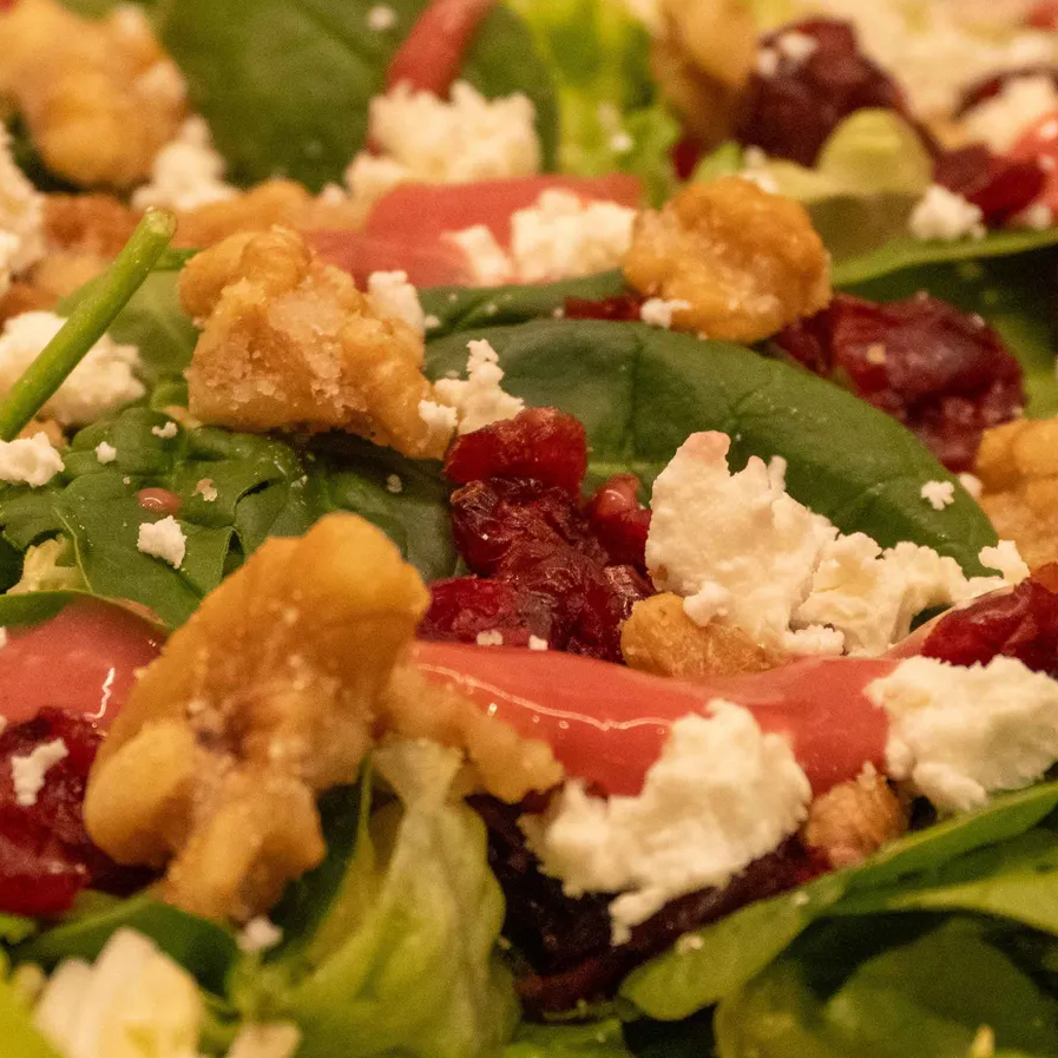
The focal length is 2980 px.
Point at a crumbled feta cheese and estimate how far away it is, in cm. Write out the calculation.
Pixel: (677, 817)
Endpoints: (559, 879), (795, 754)
Apparent size = √((795 - 559)² + (879 - 754)²) = 267 px
Physical size ≈ 1.7 cm
Distance from the camera = focal length × physical size / apparent size = 2980 × 1.7 / 267 = 19.0 cm
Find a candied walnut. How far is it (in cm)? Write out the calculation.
Pixel: (256, 717)
Endpoints: (161, 889), (373, 527)
Apparent size = √((373 - 161)² + (889 - 527)²) = 420 px
Physical size ≈ 2.7 cm
Distance from the camera = focal length × physical size / apparent size = 2980 × 2.7 / 420 = 19.2 cm
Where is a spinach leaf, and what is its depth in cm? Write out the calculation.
Pixel: (731, 401)
Endpoints: (441, 337), (990, 523)
Apparent size = √((990 - 441)² + (523 - 337)²) = 580 px
Physical size ≈ 4.4 cm
Distance from the camera = focal length × physical size / apparent size = 2980 × 4.4 / 580 = 22.6 cm
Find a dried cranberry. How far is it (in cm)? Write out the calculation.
Pixel: (914, 367)
Endpoints: (799, 319), (1022, 412)
Apparent size = √((1022 - 799)² + (412 - 319)²) = 242 px
Physical size ≈ 2.0 cm
Distance from the camera = focal length × physical size / apparent size = 2980 × 2.0 / 242 = 24.6 cm
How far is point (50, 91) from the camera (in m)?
0.263
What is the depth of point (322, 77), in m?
0.270
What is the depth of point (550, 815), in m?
0.197
